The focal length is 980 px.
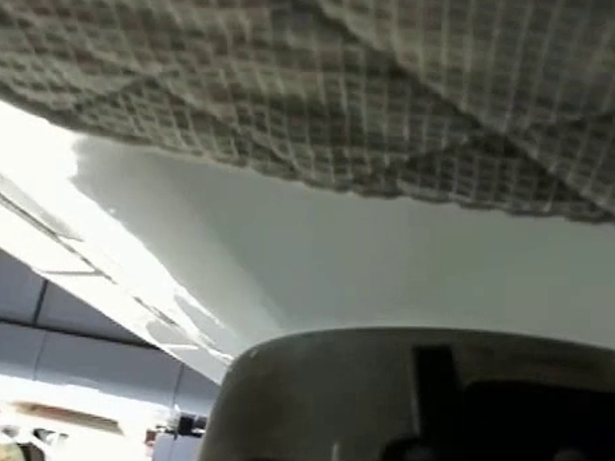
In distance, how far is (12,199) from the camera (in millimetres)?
340

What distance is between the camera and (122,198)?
12.86 inches

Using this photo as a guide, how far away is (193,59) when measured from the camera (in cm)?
17.6

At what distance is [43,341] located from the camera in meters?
1.063

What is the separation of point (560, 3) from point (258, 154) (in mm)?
90

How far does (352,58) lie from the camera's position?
164mm

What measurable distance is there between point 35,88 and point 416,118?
8.0 cm

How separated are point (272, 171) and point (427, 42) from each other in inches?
2.81

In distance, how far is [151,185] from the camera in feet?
1.038

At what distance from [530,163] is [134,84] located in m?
0.078

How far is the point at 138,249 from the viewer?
38.0 centimetres

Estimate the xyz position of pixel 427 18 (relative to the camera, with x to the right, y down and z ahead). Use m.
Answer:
(0.018, -0.031, 0.145)

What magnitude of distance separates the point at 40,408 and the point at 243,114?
1.335 m

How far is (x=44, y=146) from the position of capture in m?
0.276

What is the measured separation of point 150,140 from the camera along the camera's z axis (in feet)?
0.710

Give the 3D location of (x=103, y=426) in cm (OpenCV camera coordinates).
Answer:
(-29.8, 29.0, 145.7)

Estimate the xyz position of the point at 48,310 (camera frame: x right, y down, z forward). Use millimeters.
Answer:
(-274, 87, 1069)

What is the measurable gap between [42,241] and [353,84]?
0.245 metres
